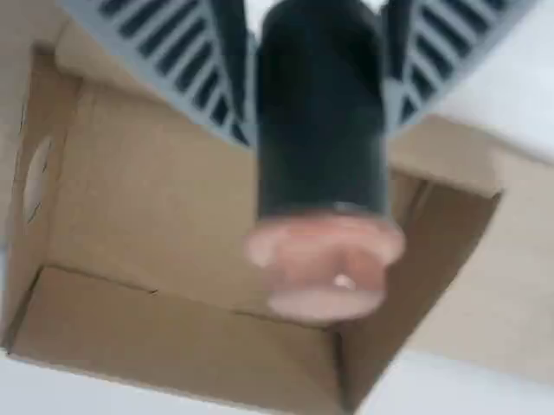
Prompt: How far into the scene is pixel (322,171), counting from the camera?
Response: approx. 3.7 in

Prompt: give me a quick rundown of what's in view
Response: A black cylinder with a shiny copper-pink end sits between two ribbed gripper fingers at the top. Below it is an open brown cardboard box on a white surface. The image is a bit blurry.

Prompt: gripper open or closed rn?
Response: Closed around an object

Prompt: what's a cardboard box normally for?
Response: It's normally used for storing, packing or shipping things.

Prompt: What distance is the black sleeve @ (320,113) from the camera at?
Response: approx. 3.9 in

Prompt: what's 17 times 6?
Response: 102

